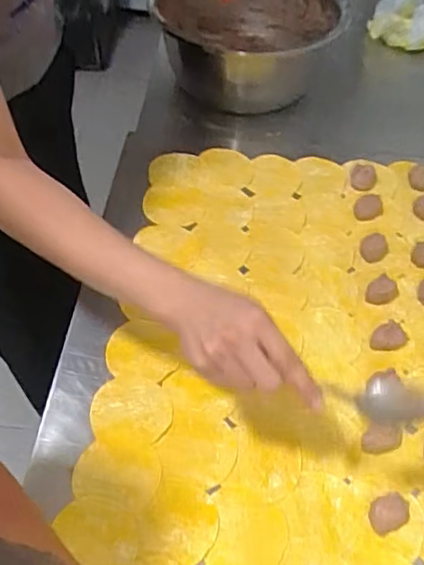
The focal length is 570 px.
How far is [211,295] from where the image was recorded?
462 mm

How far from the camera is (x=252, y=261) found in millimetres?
738

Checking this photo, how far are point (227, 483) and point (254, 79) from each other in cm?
61.3

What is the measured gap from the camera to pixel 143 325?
0.67 meters

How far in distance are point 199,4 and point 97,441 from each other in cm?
75.4

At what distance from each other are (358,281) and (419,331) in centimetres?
9.6

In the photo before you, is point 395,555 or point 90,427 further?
point 90,427

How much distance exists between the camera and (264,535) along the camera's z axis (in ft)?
1.63

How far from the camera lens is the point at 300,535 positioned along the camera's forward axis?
496 mm

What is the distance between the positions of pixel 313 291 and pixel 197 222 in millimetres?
176

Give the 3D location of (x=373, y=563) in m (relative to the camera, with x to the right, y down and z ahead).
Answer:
(0.144, 0.250, 0.481)

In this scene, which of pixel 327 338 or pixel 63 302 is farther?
pixel 63 302

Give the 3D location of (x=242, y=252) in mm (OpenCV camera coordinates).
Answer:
(38, -36, 748)

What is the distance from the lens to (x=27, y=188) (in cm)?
48.7

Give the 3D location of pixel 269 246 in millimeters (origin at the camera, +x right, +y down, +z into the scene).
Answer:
(73, -44, 755)

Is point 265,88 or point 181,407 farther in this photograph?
point 265,88

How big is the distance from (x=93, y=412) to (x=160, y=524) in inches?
5.50

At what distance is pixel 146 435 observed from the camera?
56.0 centimetres

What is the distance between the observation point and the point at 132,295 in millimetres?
493

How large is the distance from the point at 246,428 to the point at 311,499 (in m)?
0.10

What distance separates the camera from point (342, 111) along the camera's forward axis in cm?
103.3

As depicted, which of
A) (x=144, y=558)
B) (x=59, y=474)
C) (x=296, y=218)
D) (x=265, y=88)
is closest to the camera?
(x=144, y=558)

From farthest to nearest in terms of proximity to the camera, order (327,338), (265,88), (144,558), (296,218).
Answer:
1. (265,88)
2. (296,218)
3. (327,338)
4. (144,558)
